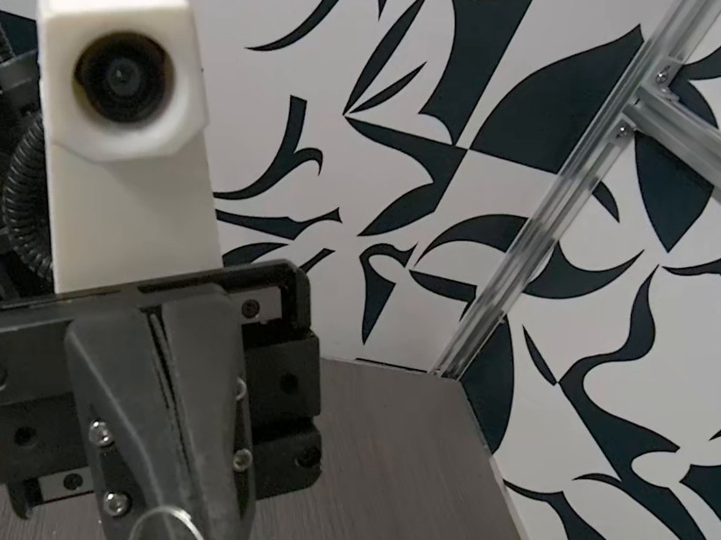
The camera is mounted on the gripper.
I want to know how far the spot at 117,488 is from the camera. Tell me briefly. The camera is separated from the spot at 117,488 by 145mm.
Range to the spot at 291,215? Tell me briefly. Seen from the camera, the spot at 291,215 lies at a depth of 771mm.
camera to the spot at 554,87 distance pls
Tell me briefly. The camera sees the spot at 554,87 at a depth of 757mm.
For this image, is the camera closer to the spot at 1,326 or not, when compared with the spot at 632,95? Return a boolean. true
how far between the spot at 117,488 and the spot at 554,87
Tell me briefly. The direct distance between the spot at 117,488 and the spot at 554,87 works out to 714mm.
